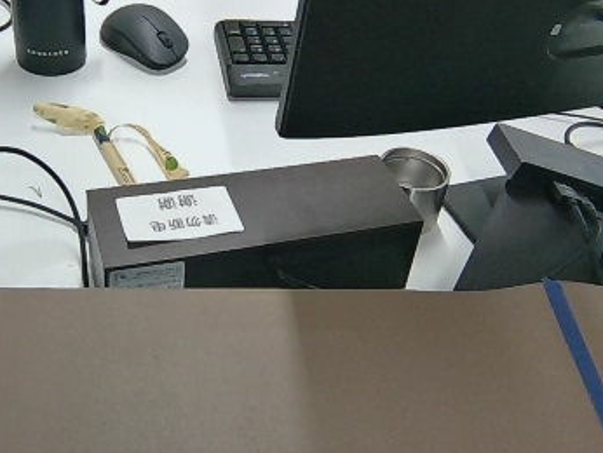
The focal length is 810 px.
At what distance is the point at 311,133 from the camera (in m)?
0.519

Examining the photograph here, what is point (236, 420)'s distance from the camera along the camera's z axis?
0.390 metres

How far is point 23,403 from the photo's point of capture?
1.244ft

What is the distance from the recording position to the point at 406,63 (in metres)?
0.499

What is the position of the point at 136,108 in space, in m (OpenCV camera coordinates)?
(-0.157, -0.112, 0.752)

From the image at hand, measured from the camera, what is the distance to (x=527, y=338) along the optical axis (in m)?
0.455

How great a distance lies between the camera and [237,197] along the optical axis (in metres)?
0.571

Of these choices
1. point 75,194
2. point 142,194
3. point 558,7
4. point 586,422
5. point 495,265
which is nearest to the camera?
point 586,422

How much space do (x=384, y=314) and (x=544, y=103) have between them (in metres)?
0.217

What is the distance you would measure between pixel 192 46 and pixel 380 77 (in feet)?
1.332

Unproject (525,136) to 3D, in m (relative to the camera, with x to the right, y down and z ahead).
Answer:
(0.185, -0.075, 0.683)

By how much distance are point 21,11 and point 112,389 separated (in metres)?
0.478

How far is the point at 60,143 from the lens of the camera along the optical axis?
69.7 cm

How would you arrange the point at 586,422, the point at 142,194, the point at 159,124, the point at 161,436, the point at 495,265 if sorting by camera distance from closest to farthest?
1. the point at 161,436
2. the point at 586,422
3. the point at 142,194
4. the point at 495,265
5. the point at 159,124

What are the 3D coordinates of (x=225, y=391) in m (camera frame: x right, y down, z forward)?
(-0.038, 0.080, 0.401)

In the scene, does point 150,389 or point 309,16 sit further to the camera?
point 309,16

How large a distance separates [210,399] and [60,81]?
480 mm

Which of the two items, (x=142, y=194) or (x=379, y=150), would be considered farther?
(x=379, y=150)

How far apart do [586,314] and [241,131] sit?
0.376 metres

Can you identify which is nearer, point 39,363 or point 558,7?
point 39,363

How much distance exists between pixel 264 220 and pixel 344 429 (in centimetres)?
19.6

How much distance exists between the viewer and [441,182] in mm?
662

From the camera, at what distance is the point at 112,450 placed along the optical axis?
0.369 m
